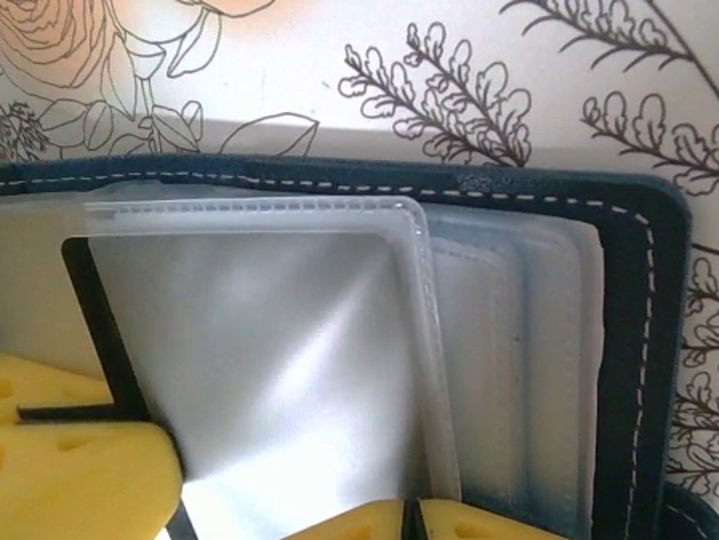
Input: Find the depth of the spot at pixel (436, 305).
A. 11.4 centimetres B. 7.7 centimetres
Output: B
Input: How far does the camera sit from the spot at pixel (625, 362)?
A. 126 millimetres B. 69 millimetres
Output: B
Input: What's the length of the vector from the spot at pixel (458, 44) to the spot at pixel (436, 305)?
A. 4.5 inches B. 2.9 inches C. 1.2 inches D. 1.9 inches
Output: C
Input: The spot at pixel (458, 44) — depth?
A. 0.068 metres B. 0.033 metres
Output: A
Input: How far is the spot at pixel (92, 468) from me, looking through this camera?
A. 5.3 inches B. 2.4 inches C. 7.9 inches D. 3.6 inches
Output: D
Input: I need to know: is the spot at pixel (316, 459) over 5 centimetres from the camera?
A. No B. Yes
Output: B
